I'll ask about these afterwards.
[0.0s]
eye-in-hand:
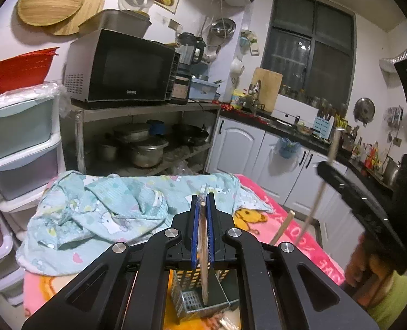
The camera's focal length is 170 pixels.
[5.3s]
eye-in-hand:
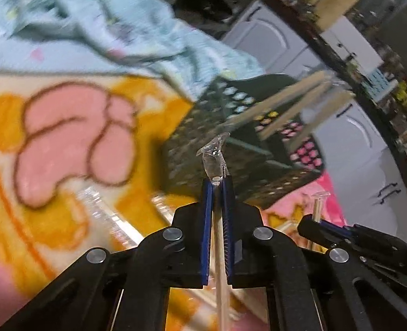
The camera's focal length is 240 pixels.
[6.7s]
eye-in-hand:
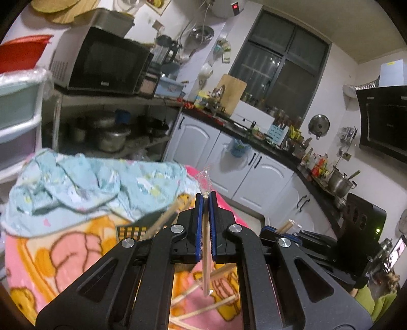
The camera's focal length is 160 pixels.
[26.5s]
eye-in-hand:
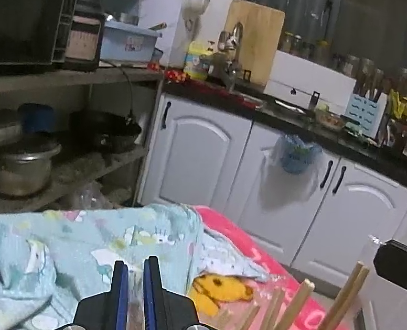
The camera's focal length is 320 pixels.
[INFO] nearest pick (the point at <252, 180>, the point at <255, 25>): the point at <252, 180>
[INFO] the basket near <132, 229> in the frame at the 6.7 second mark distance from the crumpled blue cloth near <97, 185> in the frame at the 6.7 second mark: 20cm
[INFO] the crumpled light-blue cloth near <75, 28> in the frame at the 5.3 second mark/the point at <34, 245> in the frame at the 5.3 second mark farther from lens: the crumpled light-blue cloth near <75, 28> in the frame at the 5.3 second mark
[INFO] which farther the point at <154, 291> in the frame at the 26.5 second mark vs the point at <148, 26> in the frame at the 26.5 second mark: the point at <148, 26> in the frame at the 26.5 second mark
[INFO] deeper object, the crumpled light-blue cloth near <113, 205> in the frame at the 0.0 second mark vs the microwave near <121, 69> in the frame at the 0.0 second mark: the microwave
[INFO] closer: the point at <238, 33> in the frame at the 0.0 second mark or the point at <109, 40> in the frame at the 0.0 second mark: the point at <109, 40> in the frame at the 0.0 second mark
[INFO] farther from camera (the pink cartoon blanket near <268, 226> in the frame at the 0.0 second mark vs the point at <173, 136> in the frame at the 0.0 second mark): the point at <173, 136> in the frame at the 0.0 second mark
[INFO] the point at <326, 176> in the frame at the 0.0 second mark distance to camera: 15cm
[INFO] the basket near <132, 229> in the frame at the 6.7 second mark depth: 25cm
